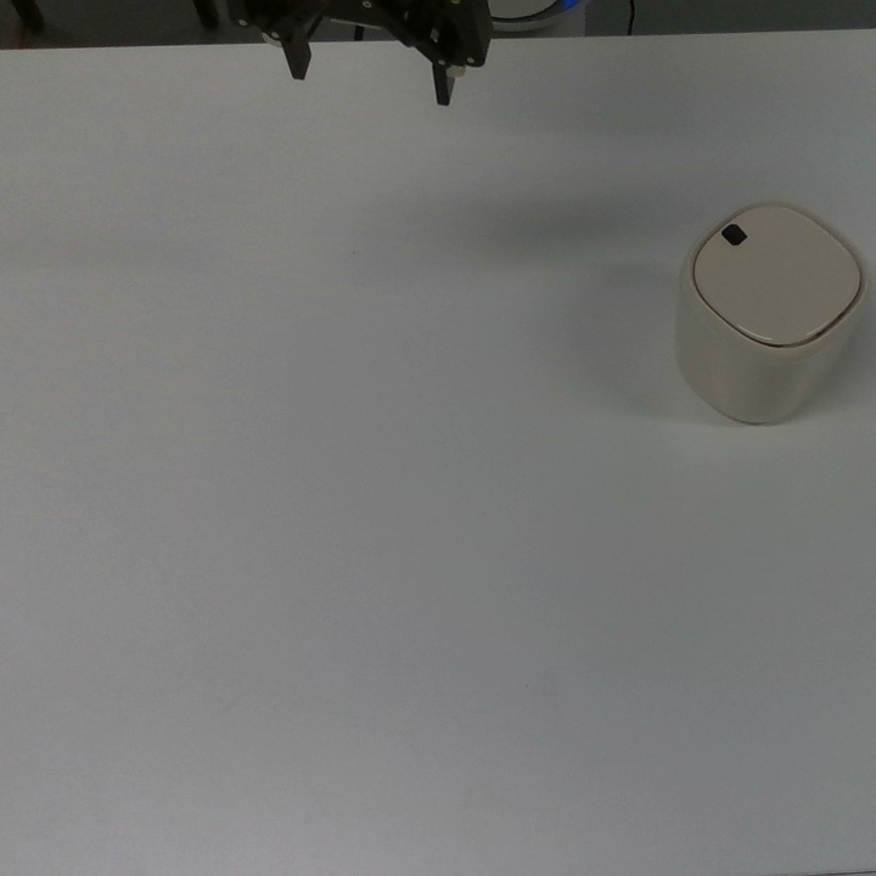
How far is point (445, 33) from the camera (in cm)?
64.4
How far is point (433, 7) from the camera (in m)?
0.635
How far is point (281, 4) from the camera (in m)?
0.646
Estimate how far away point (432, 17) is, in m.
0.633
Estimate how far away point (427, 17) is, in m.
0.631
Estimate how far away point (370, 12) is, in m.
0.605
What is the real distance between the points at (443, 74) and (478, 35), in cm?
3.6
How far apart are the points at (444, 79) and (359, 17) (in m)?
0.065
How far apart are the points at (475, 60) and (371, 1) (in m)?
0.069
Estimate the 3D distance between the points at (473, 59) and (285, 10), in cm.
11.0
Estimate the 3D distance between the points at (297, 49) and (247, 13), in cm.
4.0
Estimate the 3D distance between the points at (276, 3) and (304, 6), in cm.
4.4
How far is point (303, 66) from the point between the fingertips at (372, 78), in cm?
4.4
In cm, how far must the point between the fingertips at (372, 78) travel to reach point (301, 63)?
4.4
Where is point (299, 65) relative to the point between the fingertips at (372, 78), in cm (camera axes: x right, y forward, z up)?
-4.4, -1.0, 0.5
